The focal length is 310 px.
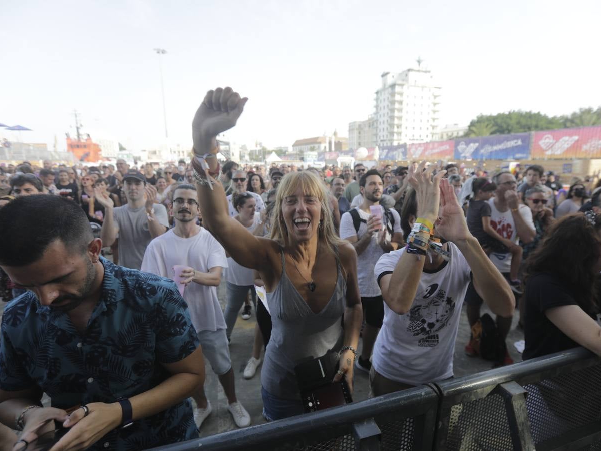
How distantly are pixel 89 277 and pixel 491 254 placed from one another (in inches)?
175

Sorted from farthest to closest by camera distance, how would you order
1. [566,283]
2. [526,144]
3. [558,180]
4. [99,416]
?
[526,144], [558,180], [566,283], [99,416]

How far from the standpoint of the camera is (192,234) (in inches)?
113

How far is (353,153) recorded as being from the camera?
40.2 metres

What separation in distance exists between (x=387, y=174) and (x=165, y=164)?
31.1m

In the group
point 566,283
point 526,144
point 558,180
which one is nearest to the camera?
point 566,283

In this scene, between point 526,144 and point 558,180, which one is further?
point 526,144

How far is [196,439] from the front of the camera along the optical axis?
3.10 feet

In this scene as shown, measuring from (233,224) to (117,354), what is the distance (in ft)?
2.41

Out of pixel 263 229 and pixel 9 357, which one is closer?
pixel 9 357

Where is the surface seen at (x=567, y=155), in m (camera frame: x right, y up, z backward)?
(15.55, 4.10, -17.24)

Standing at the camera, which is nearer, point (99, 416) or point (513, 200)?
point (99, 416)

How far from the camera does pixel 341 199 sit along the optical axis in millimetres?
6885

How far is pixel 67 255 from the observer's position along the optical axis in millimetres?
1098

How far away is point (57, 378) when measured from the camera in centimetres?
122

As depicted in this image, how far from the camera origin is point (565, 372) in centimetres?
140

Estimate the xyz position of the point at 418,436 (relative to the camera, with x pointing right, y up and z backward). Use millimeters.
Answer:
(474, -839, -1204)

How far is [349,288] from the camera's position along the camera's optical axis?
208 cm

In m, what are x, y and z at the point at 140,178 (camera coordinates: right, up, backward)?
(-1.95, 0.58, -3.84)

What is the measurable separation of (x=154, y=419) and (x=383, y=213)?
2959mm

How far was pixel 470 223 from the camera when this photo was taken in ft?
13.7

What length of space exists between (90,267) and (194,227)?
67.0 inches

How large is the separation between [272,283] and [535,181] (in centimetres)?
661
